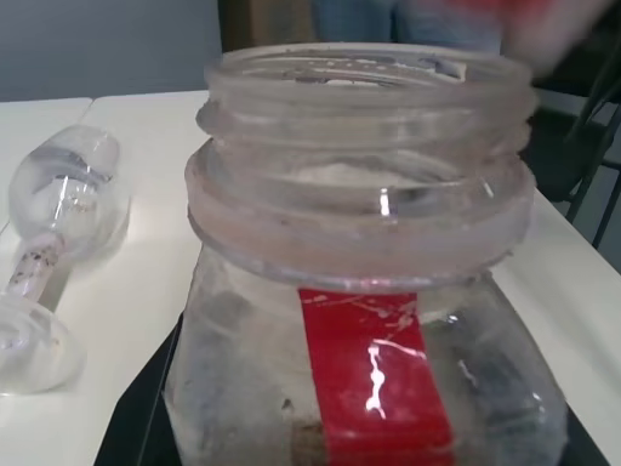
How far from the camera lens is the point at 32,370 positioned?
0.780 ft

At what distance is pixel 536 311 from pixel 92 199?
295 mm

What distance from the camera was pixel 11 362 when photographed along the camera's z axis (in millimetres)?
240

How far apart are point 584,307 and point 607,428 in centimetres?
8.5

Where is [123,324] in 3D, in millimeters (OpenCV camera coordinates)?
(-107, 53, 267)

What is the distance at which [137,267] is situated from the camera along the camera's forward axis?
307 mm

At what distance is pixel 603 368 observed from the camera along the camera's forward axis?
25.7cm

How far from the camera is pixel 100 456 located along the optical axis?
0.060 m

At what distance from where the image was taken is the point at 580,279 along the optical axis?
31.1cm

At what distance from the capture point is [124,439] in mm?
60

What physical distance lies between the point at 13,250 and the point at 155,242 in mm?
102

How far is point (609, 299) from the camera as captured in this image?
0.987ft

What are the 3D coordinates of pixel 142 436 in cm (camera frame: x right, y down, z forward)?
(-2.2, 2.7, 6.0)

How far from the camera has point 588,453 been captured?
0.228 ft

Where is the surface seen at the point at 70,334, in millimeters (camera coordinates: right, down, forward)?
(-134, 57, 259)

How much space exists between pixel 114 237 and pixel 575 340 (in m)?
0.299
